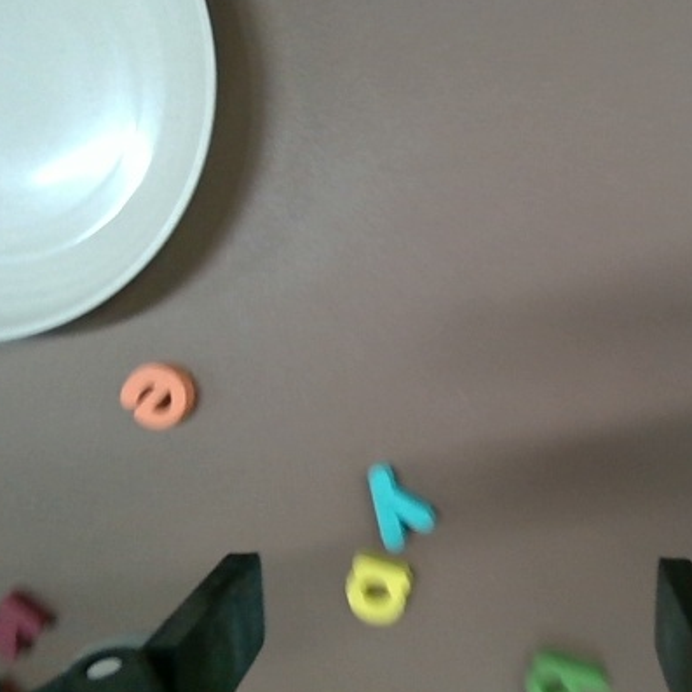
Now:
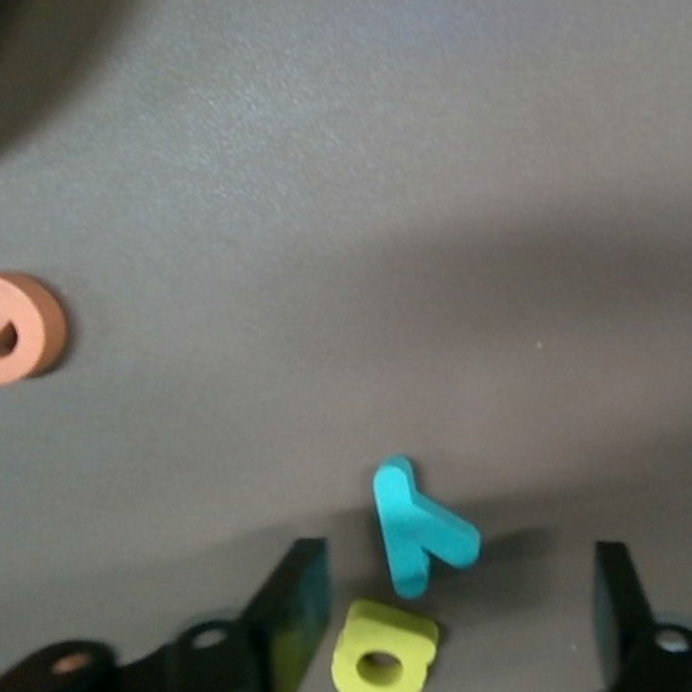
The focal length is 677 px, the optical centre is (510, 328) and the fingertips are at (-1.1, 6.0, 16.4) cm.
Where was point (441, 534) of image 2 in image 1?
[410, 512]
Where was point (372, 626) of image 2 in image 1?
[369, 568]
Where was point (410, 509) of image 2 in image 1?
[391, 495]
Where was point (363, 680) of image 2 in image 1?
[367, 604]
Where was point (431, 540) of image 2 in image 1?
[404, 516]
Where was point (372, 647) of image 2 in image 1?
[370, 582]
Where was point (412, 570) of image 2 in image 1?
[393, 534]
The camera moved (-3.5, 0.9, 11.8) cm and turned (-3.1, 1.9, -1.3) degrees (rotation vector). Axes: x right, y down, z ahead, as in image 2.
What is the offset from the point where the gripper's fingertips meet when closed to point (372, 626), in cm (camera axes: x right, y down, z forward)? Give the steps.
Match in image 1: (369, 568)
Lens distortion: small
With the camera's turn undone = (369, 568) rotated by (3.1, -1.9, 1.3) degrees = (343, 526)
Shift in y = 526 - 626 = -100 px
Pixels from centre = 526 - 328 = 198 px
Depth = (focal length * move down - pixels from centre * move ahead) / shift = (677 * 0.9 - 198 * 11.8) / (-100) = (609.3 - 2336.4) / (-100) = -1727.1 / (-100) = 17.3 cm
Right of the camera = (x - centre x) * depth / focal length = (372 - 510) * 17.3 / 677 = -3.5 cm
Down from the camera = (y - centre y) * depth / focal length = (626 - 328) * 17.3 / 677 = 7.6 cm
From the fingertips = (right, down, depth) - fingertips = (-3.5, 7.6, 17.3) - (-1.1, 6.0, 16.4) = (-2.4, 1.6, 0.9) cm
Between the fingers? maybe
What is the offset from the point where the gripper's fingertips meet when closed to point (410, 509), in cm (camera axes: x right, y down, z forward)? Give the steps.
Match in image 1: (391, 495)
Lens distortion: small
With the camera's turn undone = (391, 495) rotated by (3.1, -1.9, 1.3) degrees = (366, 455)
Shift in y = 455 - 509 = -54 px
Pixels from centre = 455 - 328 = 127 px
Depth = (focal length * move down - pixels from centre * move ahead) / shift = (677 * 0.9 - 127 * 11.8) / (-54) = (609.3 - 1498.6) / (-54) = -889.3 / (-54) = 16.5 cm
Right of the camera = (x - centre x) * depth / focal length = (410 - 510) * 16.5 / 677 = -2.4 cm
Down from the camera = (y - centre y) * depth / focal length = (509 - 328) * 16.5 / 677 = 4.4 cm
From the fingertips = (right, down, depth) - fingertips = (-2.4, 4.4, 16.5) - (-1.1, 6.0, 16.4) = (-1.3, -1.6, 0.1) cm
Between the fingers? maybe
